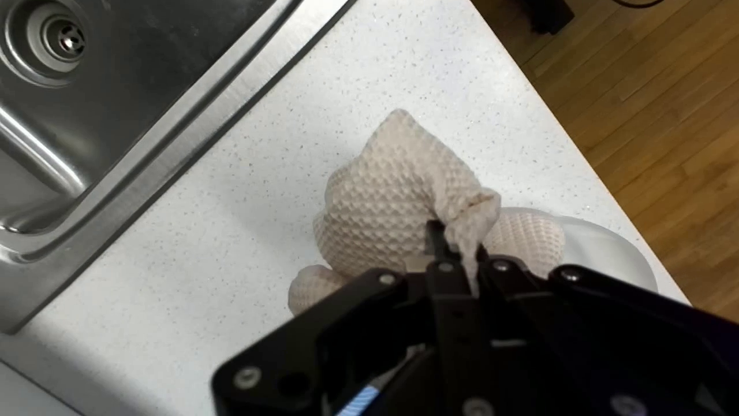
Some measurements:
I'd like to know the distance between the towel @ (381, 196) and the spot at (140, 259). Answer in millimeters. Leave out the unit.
361
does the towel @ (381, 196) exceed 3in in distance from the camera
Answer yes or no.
Yes.
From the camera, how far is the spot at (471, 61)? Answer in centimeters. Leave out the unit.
38.9
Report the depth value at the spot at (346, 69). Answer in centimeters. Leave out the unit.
38.8
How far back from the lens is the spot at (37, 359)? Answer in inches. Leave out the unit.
18.6
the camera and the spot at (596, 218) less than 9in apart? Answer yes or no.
No.
